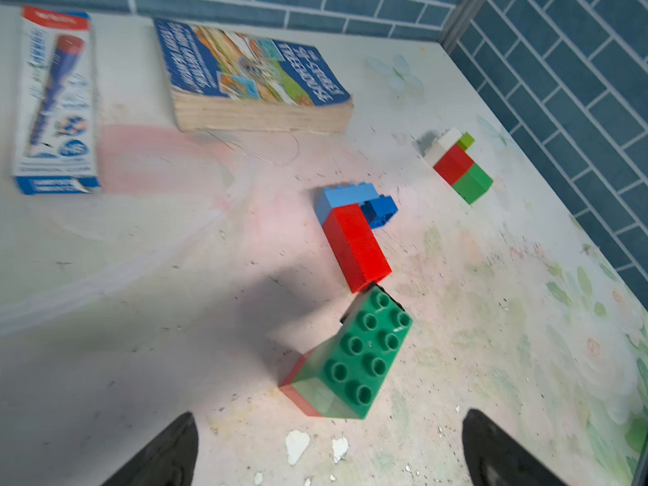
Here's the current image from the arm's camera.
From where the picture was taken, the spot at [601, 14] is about 0.488 m away.
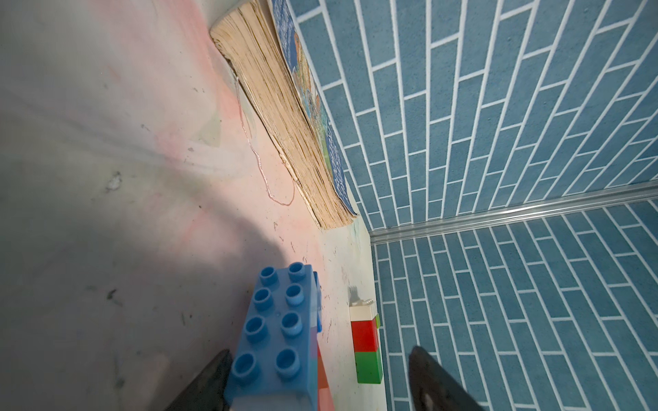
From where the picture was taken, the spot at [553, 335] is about 0.522 m away.
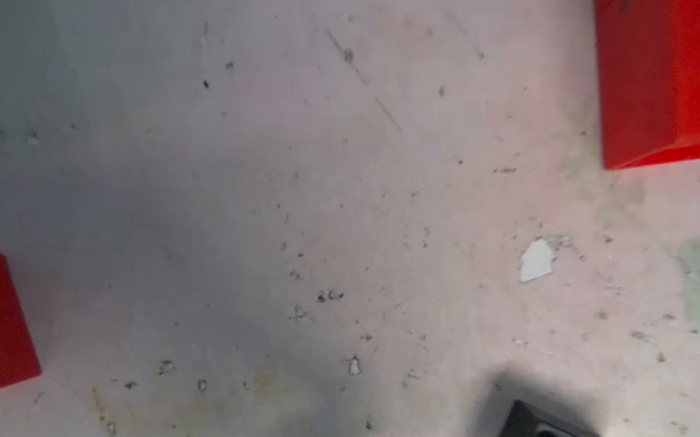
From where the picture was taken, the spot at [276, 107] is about 0.133 m away.
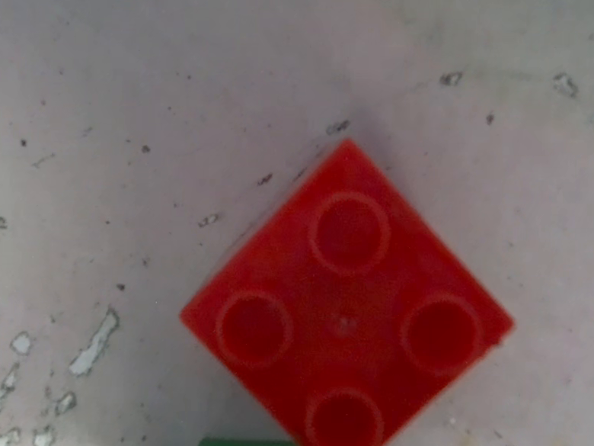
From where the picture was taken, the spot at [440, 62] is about 0.100 m away.
